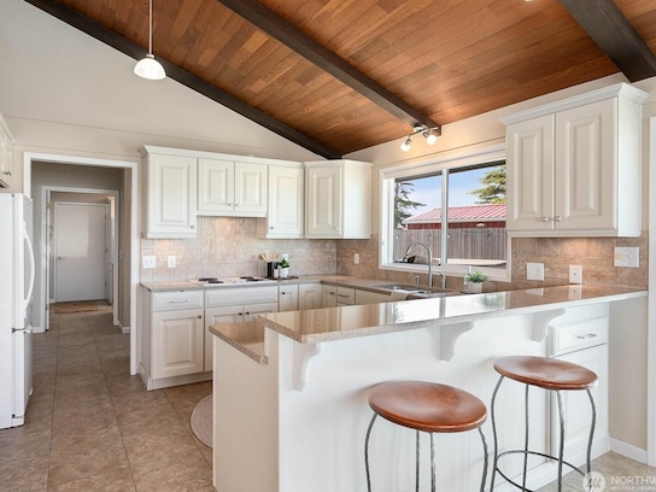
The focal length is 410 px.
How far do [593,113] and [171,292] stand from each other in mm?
3354

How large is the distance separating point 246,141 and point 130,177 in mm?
1290

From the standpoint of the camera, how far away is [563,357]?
2396 mm

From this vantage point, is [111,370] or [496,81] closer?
[496,81]

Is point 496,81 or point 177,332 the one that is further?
point 177,332

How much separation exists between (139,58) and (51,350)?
3.48 metres

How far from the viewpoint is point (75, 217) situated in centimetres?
808

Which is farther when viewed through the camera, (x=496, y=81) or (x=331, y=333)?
(x=496, y=81)

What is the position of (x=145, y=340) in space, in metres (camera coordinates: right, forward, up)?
(-1.72, 3.79, -0.89)

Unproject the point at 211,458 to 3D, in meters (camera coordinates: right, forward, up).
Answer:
(-0.71, 2.48, -1.30)

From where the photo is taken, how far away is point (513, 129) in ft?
9.43

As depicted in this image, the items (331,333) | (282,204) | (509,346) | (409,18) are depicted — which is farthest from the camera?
(282,204)

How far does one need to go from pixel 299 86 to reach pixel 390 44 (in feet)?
3.62

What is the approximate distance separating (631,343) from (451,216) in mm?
1696

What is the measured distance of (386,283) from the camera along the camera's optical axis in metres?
4.11

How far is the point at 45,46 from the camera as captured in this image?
3592 mm

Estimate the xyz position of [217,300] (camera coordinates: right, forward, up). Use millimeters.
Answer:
(-1034, 3782, -512)

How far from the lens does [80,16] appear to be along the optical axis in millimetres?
3644

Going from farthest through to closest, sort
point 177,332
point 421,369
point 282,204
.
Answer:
point 282,204
point 177,332
point 421,369

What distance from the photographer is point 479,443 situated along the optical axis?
203 centimetres

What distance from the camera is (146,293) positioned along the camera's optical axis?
3723 millimetres

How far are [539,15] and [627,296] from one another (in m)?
1.69

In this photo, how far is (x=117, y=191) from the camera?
613 centimetres
